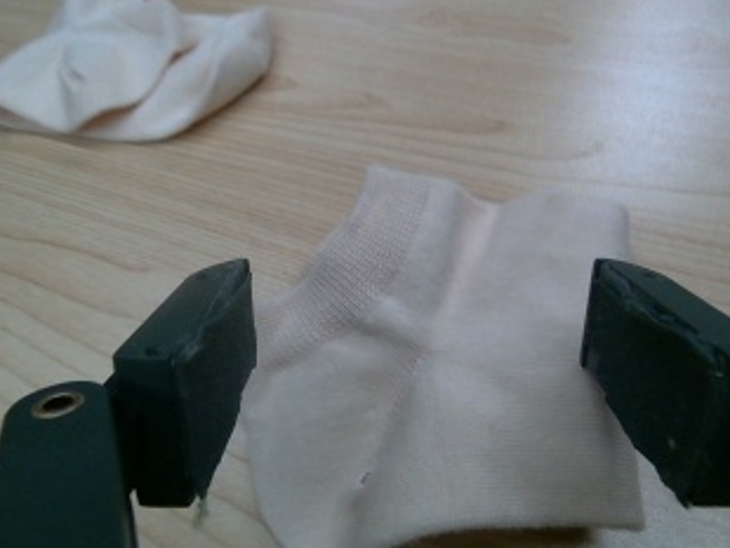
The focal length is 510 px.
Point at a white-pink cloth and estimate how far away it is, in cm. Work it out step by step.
Location: (135, 67)
Opposite edges: (17, 51), (258, 77)
Apparent span = sqrt((258 - 17)**2 + (77 - 51)**2) = 242 px
Real span ~ 9.9 cm
Depth = focal length * real span / apparent span = 510 * 9.9 / 242 = 20.9 cm
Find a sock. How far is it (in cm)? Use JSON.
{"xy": [429, 422], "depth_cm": 10.8}
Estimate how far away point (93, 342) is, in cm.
14.3
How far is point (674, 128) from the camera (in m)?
0.170
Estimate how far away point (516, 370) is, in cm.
10.0
